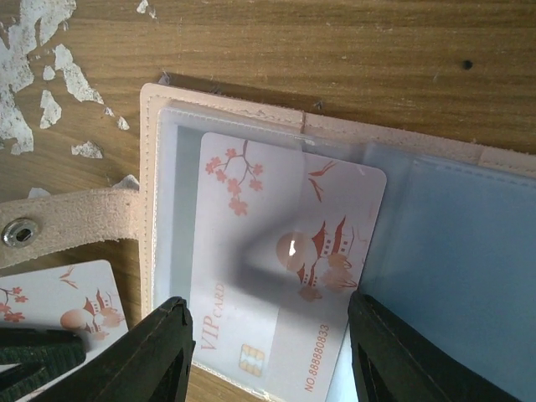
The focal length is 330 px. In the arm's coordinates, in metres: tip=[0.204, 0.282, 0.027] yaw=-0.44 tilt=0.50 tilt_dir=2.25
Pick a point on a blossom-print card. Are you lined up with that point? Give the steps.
Blossom-print card: pixel (73, 297)
Where the gripper would land: (282, 301)
Error right in the image: about -0.086 m
Error up in the image: about -0.013 m
Image right, in the arm's axes = (cos(yaw), sin(yaw)) = (cos(-0.44), sin(-0.44)) = (0.905, -0.426)
Image up, in the arm's axes = (-sin(yaw), cos(yaw)) = (0.426, 0.905)
Move = error right * image right + error up * image up = -0.086 * (0.905, -0.426) + (-0.013) * (0.426, 0.905) = (-0.083, 0.025) m
New position = tip + move = (0.204, 0.282) + (-0.083, 0.025) = (0.121, 0.307) m
Distance to move = sqrt((-0.083)^2 + 0.025^2) = 0.087 m
Lined up (within 0.02 m)? 0.087 >= 0.02, so no
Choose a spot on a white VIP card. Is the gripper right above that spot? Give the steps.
White VIP card: pixel (286, 217)
Where the gripper would land: (282, 301)
Error right in the image: about 0.001 m
Error up in the image: about 0.028 m
Image right, in the arm's axes = (cos(yaw), sin(yaw)) = (cos(-0.44), sin(-0.44)) = (0.905, -0.426)
Image up, in the arm's axes = (-sin(yaw), cos(yaw)) = (0.426, 0.905)
Move = error right * image right + error up * image up = 0.001 * (0.905, -0.426) + 0.028 * (0.426, 0.905) = (0.013, 0.025) m
New position = tip + move = (0.204, 0.282) + (0.013, 0.025) = (0.217, 0.307) m
Distance to move = sqrt(0.013^2 + 0.025^2) = 0.028 m
Lined up (within 0.02 m)? 0.028 >= 0.02, so no
